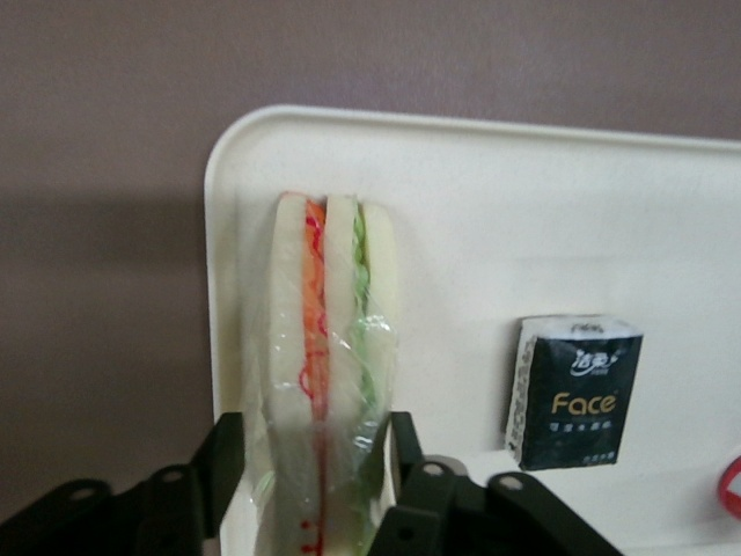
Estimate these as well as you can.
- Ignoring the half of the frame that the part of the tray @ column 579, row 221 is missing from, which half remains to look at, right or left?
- right
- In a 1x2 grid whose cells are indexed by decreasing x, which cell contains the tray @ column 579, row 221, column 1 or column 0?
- column 0
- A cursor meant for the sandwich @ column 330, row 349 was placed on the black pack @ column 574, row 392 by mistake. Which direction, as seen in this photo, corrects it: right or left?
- left
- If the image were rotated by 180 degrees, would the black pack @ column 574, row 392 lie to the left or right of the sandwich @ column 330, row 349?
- left
